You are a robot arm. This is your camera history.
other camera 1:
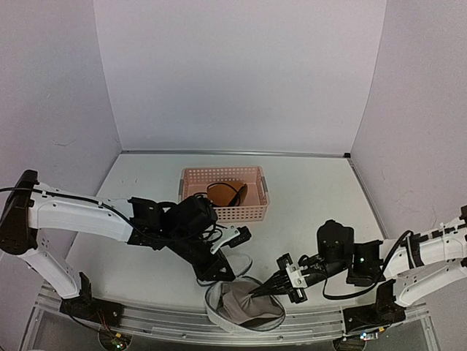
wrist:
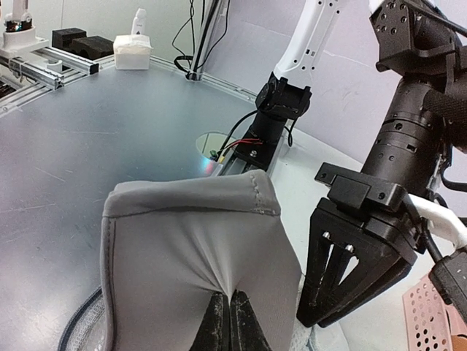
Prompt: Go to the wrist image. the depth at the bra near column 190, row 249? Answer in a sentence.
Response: That's 9.9 cm.

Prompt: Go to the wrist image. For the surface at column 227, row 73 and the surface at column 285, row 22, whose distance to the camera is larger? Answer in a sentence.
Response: The farther one is the surface at column 227, row 73.

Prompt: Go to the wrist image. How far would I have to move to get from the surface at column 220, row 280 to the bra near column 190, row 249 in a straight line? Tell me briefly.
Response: Best guess: 1.8 cm.

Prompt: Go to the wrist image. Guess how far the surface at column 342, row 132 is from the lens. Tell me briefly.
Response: Estimated at 62.8 cm.

